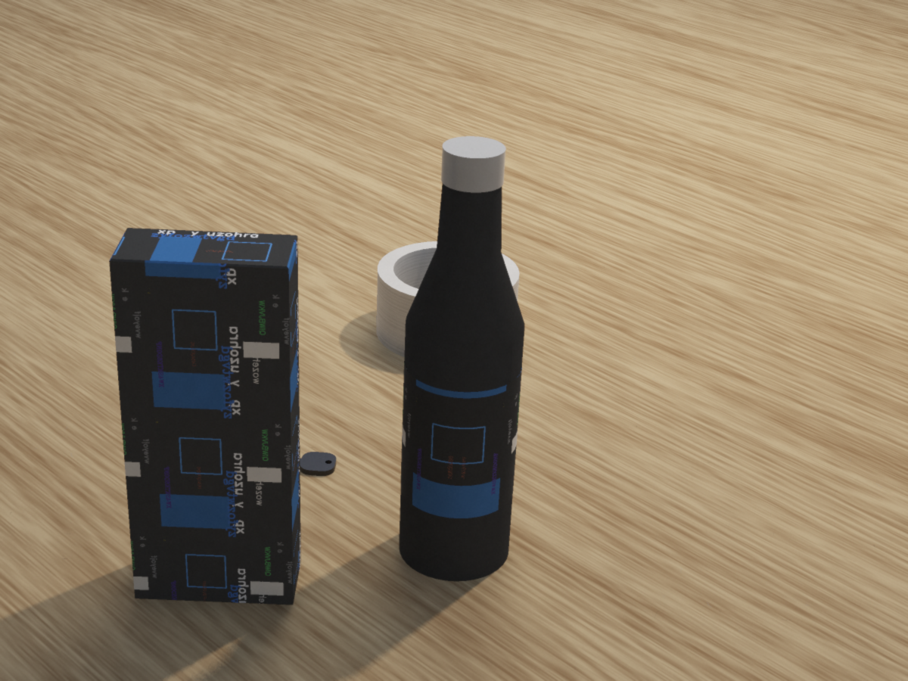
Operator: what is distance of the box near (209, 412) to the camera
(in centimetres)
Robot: 68.4 cm, roughly.
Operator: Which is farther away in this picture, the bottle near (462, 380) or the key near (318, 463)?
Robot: The more distant is the key.
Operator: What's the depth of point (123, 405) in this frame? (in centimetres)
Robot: 68.3 cm or so.
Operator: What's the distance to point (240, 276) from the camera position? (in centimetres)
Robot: That's 65.1 cm.
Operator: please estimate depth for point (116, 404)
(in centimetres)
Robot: That's 90.7 cm.
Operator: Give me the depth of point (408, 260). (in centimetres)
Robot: That's 101.7 cm.
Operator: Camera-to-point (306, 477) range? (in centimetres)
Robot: 84.3 cm from the camera.
